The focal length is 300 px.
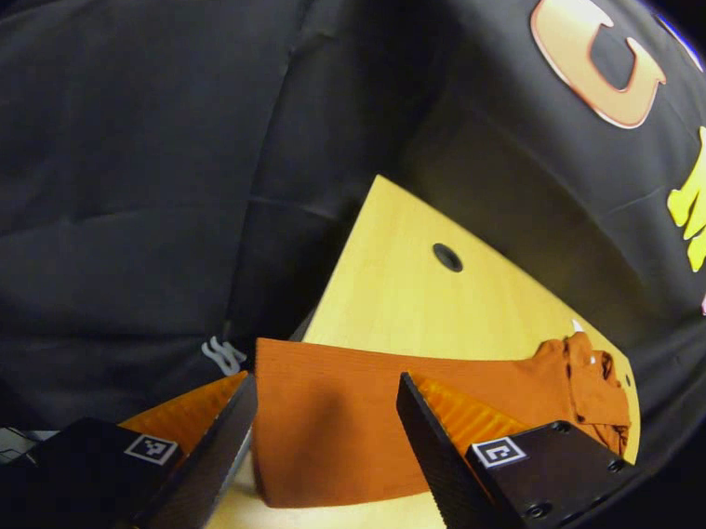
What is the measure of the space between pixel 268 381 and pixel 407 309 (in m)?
0.153

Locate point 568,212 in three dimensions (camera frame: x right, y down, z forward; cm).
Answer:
(39.0, -10.2, 42.6)

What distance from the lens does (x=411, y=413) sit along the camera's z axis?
0.120m

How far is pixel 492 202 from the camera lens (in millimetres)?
473

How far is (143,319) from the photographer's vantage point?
0.449 meters

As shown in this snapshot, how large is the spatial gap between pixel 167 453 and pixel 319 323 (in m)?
0.150

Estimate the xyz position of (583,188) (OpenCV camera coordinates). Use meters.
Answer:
(0.400, -0.144, 0.383)

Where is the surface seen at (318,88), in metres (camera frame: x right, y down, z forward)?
(-0.047, -0.294, 0.367)

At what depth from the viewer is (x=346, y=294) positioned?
0.240 metres

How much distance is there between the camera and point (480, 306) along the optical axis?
1.139 feet

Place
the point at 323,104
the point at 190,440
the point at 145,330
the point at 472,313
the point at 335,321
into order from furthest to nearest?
the point at 145,330, the point at 323,104, the point at 472,313, the point at 335,321, the point at 190,440

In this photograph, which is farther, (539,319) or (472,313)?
(539,319)

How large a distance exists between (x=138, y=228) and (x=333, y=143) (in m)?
0.341

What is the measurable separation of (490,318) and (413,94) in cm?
37.4

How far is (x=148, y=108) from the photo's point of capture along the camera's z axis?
240mm

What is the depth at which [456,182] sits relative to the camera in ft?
1.541

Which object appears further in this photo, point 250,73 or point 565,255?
point 565,255

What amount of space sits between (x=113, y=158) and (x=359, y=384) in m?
0.381

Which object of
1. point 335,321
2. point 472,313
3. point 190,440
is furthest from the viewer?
point 472,313

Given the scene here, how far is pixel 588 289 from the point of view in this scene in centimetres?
53.1

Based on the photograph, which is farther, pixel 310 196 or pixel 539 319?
pixel 310 196

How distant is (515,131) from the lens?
0.362m

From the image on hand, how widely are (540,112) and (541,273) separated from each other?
0.372 meters
